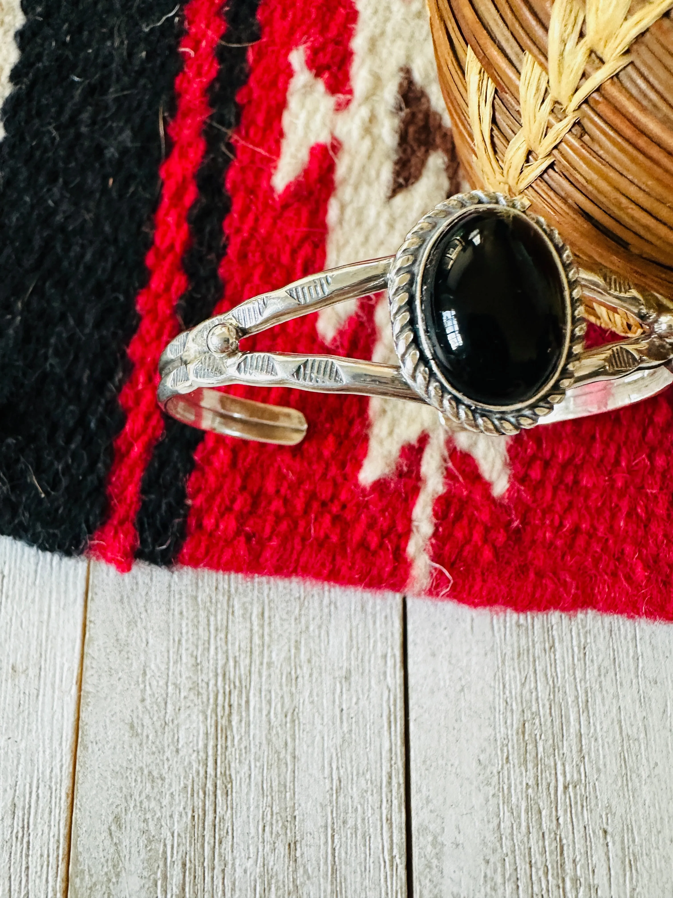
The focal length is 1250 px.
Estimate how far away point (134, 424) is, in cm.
14.6
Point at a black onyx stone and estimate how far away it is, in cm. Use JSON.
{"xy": [495, 306], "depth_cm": 11.0}
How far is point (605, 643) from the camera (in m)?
0.142
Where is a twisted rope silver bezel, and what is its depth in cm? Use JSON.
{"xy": [414, 325], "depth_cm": 11.3}
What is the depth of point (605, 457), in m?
0.144
